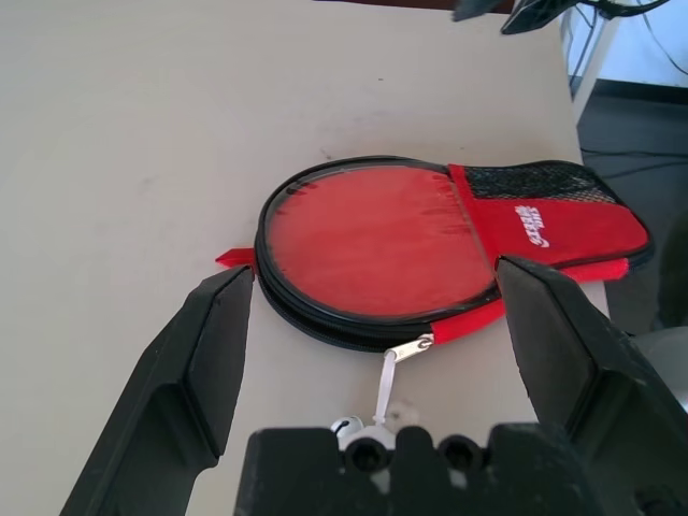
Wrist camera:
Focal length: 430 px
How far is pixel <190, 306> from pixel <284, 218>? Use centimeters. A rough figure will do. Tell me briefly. About 24 centimetres apart.
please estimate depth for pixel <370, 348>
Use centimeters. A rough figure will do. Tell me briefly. Roughly 27 centimetres.
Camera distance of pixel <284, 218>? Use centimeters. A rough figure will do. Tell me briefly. I'd estimate 33 centimetres.
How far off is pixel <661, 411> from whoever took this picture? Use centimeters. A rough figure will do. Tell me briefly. About 7 centimetres.
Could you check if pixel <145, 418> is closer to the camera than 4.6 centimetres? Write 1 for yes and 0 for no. 0
